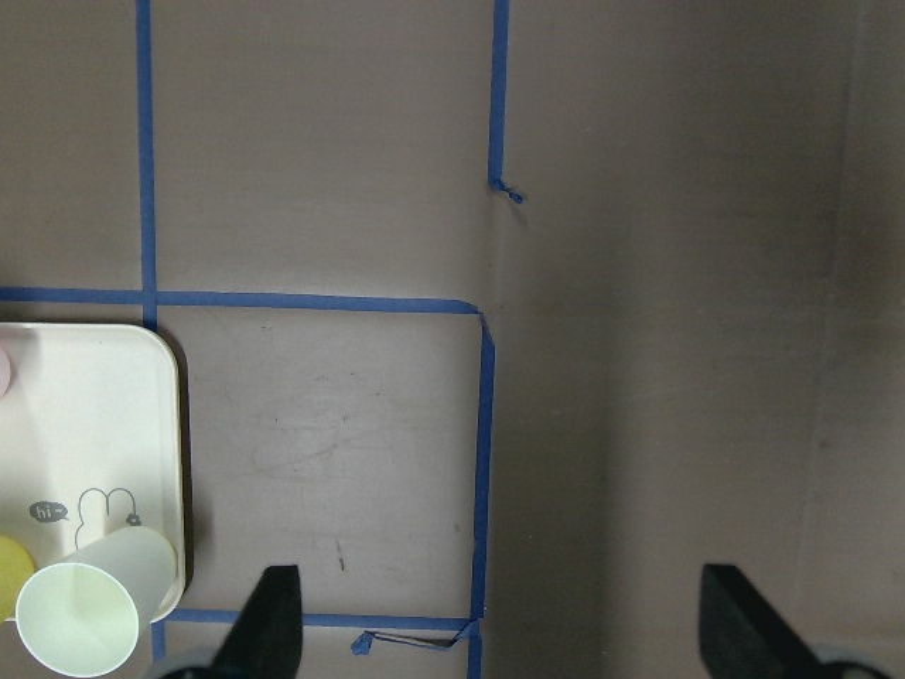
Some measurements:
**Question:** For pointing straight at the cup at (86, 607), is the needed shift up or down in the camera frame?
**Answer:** For the fingers to point right at the cup at (86, 607), the wrist-cam view says move down.

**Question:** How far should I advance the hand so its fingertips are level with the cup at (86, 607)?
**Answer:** The approach-axis offset between the TCP and the cup at (86, 607) is 277 mm.

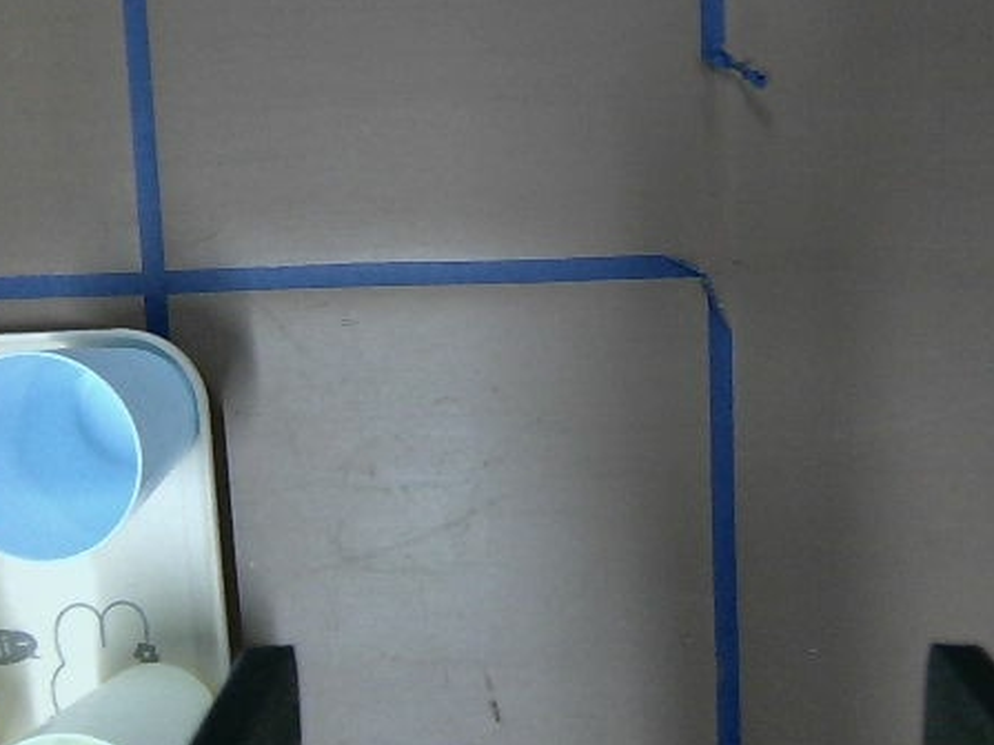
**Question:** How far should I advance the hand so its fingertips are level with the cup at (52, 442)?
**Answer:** The approach-axis offset between the TCP and the cup at (52, 442) is 261 mm.

